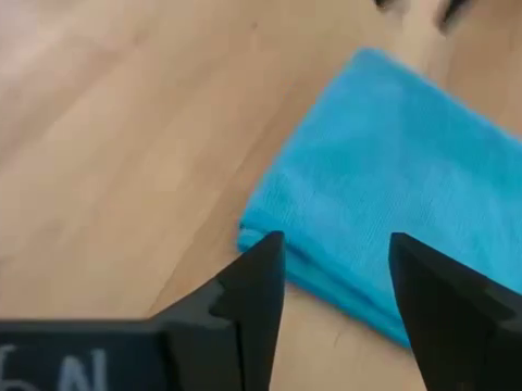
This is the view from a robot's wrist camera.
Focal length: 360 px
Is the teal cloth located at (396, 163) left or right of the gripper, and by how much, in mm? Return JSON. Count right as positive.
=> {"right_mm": 44}
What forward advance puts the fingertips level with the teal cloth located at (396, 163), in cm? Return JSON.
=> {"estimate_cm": 9.7}
